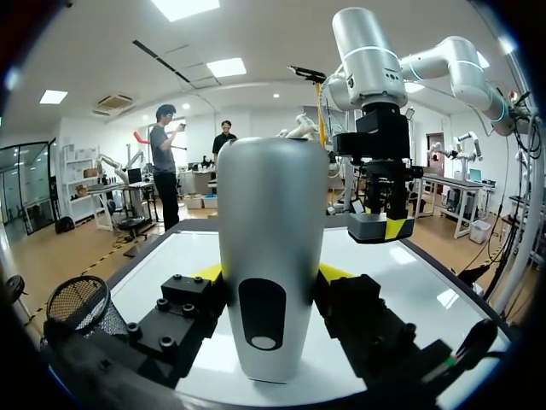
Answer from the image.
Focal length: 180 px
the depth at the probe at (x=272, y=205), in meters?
0.071 meters.
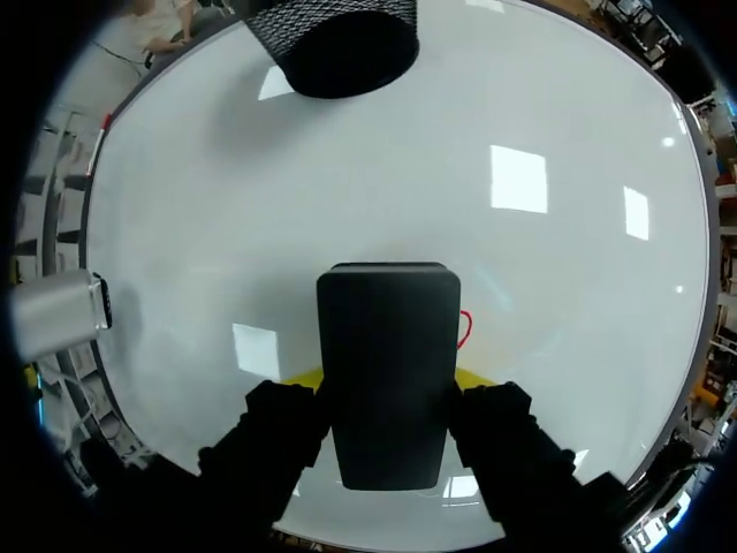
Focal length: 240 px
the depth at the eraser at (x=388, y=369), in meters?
0.082 meters.
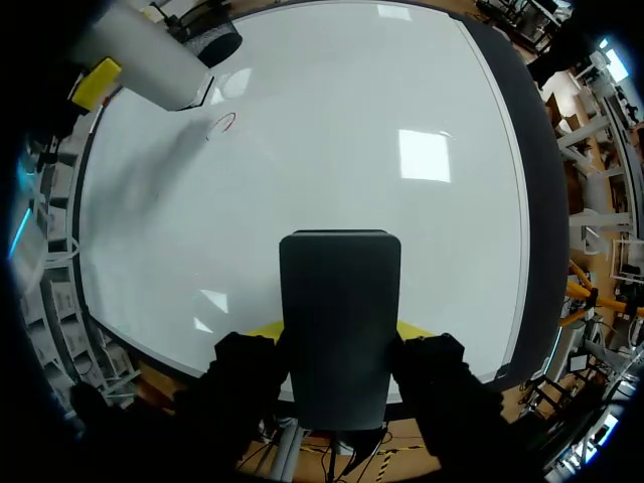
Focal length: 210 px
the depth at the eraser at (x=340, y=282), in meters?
0.079 meters.
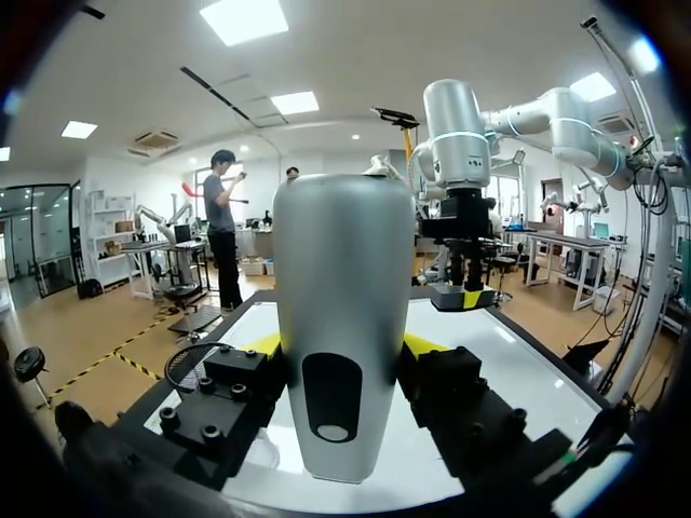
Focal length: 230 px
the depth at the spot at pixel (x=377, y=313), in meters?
0.077 meters.
